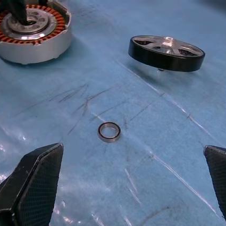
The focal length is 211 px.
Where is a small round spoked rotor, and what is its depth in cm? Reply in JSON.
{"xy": [167, 52], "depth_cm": 21.3}
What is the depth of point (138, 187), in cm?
15.9
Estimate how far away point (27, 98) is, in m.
0.205
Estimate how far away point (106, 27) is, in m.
0.300
